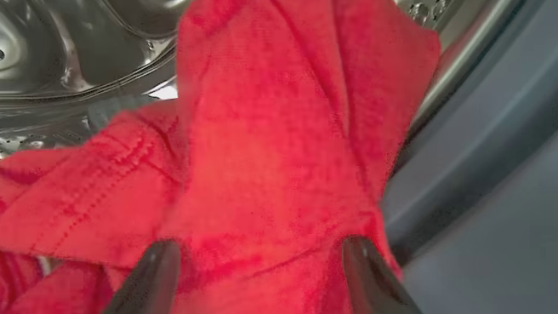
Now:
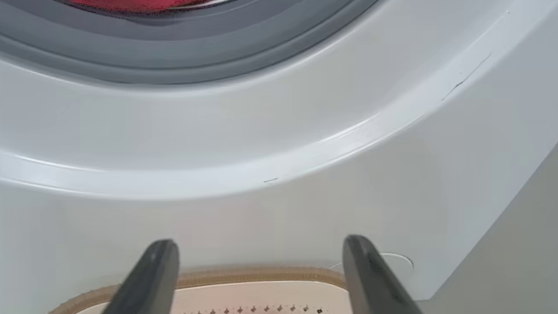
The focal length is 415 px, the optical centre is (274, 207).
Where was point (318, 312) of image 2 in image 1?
out of view
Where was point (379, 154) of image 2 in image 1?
out of view
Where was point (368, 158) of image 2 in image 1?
out of view
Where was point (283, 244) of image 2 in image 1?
out of view
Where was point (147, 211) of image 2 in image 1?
out of view
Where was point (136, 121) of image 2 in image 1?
out of view
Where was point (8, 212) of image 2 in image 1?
out of view
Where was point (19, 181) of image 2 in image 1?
out of view
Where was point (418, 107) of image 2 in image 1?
out of view
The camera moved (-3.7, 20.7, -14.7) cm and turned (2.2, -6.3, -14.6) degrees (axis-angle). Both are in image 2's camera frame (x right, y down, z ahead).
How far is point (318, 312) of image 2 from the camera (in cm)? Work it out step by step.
Same point in image 1: out of view, so can't triangulate
Estimated depth: about 40.0 cm
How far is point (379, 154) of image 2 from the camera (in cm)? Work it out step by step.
Same point in image 1: out of view, so can't triangulate
Estimated depth: about 29.4 cm
